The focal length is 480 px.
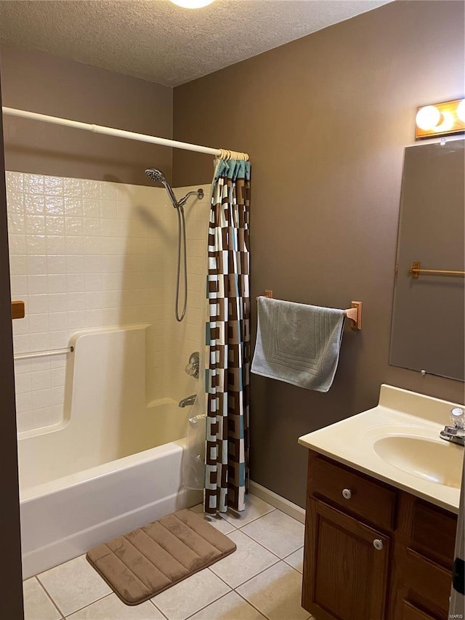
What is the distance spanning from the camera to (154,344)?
3.21 m

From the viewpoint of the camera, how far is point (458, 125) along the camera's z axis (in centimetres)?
175

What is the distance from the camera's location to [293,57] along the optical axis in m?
2.34

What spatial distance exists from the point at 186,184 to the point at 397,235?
152 centimetres

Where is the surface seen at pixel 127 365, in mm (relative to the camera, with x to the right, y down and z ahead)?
(-663, 349, 3018)

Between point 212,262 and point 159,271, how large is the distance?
79 centimetres

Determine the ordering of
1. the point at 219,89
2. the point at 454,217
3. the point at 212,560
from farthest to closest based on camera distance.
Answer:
the point at 219,89 → the point at 212,560 → the point at 454,217

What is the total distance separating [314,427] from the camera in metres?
2.43

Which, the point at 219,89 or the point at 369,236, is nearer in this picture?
the point at 369,236

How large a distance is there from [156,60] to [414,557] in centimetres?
262

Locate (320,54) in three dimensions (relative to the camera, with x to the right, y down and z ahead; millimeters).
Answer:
(409, -1186, 2217)

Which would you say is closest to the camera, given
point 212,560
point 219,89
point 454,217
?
point 454,217

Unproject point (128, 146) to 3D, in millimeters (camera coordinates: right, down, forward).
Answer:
(-641, -1011, 2957)

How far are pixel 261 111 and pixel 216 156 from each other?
13.0 inches

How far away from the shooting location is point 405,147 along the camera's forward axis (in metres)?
1.93

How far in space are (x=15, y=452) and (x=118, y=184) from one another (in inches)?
98.6

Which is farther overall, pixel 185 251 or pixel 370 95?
pixel 185 251

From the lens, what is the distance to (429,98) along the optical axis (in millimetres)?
1832

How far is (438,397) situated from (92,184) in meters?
2.16

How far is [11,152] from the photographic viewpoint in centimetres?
253

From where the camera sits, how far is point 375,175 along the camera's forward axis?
6.72ft

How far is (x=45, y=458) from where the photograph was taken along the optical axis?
2.70 meters
